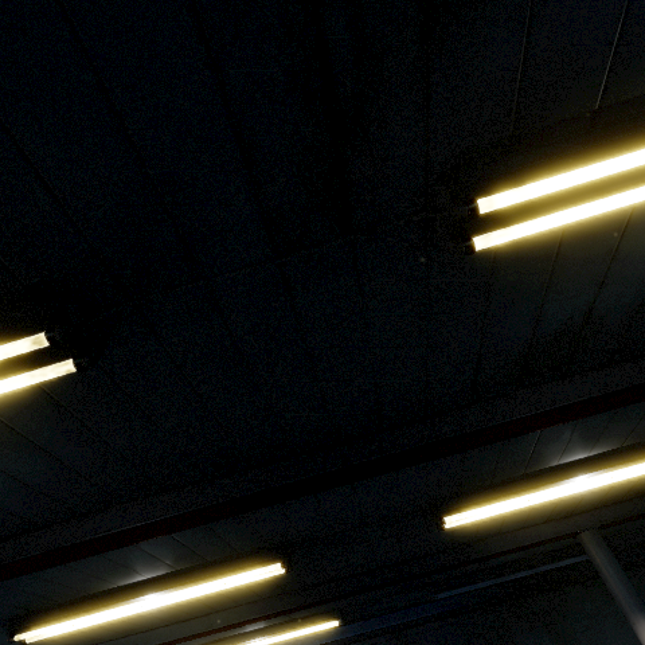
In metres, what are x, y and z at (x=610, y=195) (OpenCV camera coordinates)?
(1.19, -0.52, 1.88)

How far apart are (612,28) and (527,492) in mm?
4082

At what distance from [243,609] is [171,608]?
40.5 inches

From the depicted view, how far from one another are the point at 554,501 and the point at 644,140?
4.77 metres

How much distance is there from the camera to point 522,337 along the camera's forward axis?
267 cm

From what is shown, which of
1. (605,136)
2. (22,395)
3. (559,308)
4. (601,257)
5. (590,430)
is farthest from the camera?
(590,430)

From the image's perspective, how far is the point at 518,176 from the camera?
1706 millimetres

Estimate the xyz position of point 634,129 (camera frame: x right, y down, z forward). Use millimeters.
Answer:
(1154, -708, 1705)

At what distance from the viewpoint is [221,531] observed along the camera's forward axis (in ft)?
12.4

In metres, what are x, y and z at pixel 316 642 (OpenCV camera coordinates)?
(-0.13, 6.42, 8.24)

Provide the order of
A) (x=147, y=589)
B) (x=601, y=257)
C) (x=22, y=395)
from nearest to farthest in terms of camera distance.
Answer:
(x=22, y=395) → (x=601, y=257) → (x=147, y=589)

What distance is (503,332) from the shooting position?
259 cm

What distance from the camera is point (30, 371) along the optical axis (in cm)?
181

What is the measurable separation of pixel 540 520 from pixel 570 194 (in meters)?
5.33

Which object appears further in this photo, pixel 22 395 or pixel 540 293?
pixel 540 293

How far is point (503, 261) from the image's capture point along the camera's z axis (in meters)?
2.17

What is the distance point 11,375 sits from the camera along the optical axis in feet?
5.91

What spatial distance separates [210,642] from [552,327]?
771 centimetres

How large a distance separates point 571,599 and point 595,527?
3.94 meters

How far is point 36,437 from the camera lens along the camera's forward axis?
2.31 meters

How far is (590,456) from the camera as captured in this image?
436 centimetres

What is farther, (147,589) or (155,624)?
(155,624)

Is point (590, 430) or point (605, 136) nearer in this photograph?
point (605, 136)
